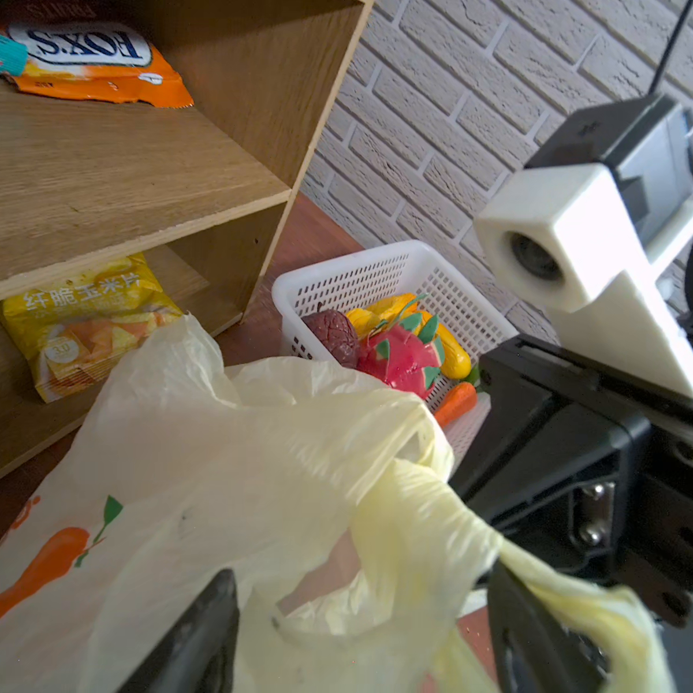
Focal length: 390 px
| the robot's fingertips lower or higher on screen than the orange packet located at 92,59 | lower |
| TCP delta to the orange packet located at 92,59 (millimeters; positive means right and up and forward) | [-195, 145, 288] |
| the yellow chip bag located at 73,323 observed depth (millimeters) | 311 |
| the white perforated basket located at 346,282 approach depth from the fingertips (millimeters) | 411 |
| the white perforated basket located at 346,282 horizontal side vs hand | left |
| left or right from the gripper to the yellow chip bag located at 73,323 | left |
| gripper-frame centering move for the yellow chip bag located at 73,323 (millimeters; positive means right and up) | [-230, -26] |
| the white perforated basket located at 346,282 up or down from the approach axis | down |
